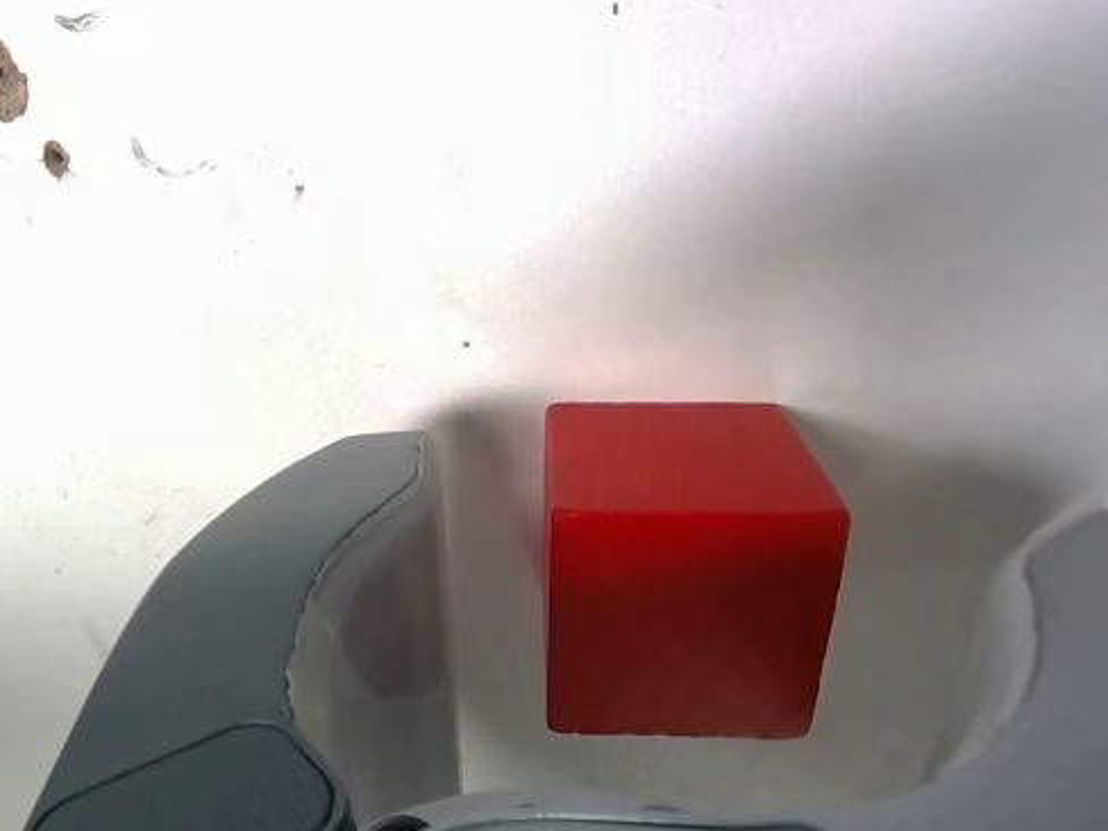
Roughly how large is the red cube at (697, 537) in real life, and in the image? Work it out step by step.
Physical size ≈ 5.3 cm
Opposite edges: (697, 405), (697, 734)
Size in the image = 734 - 405 = 329 px
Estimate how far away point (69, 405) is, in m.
0.164
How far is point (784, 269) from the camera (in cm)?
13.9
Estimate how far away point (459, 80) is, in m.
0.131
